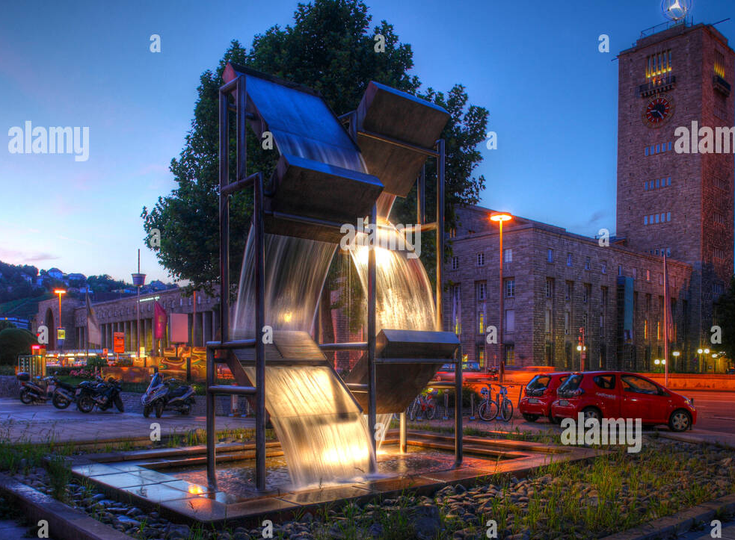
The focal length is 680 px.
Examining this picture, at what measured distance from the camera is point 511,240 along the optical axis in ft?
194

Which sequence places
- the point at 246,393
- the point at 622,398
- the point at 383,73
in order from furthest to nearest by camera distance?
the point at 383,73, the point at 622,398, the point at 246,393

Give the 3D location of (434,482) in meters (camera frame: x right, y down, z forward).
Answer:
(0.76, 2.40, 7.67)

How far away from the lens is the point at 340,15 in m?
23.7

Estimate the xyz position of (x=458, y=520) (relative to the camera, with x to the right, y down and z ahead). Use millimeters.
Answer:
(821, 2250, 6076)

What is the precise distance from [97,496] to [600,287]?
64409 mm

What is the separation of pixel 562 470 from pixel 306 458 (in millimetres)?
3452

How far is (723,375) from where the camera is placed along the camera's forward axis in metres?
38.5

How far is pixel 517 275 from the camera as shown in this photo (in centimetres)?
5869

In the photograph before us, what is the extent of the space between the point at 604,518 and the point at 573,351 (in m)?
59.7

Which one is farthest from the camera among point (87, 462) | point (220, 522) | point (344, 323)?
point (344, 323)

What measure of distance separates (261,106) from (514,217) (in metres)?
72.5

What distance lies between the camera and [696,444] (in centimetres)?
1267

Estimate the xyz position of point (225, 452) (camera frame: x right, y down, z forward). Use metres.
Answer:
(-2.20, 2.84, 10.57)

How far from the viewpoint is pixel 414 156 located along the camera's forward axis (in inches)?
394

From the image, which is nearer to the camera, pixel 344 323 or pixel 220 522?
pixel 220 522

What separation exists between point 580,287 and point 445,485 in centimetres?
5912

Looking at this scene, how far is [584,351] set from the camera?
60.7 m

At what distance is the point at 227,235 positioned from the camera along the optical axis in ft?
27.4

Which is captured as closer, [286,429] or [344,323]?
[286,429]

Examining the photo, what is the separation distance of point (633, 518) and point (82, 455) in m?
7.70

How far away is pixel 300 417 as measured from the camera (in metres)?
7.98

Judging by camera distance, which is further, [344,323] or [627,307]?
[627,307]
